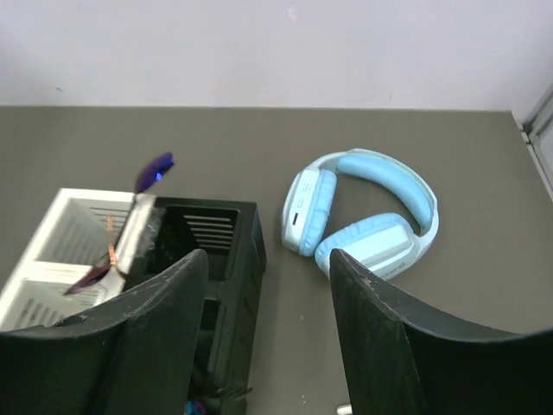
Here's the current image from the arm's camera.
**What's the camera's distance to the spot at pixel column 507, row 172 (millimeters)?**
511 millimeters

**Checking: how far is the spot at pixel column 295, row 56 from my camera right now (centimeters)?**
53.6 centimeters

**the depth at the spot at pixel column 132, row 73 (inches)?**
23.0 inches

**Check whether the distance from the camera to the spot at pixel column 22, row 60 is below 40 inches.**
Yep

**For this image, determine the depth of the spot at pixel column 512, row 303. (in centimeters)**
40.0 centimeters

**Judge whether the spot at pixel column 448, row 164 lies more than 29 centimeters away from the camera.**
Yep

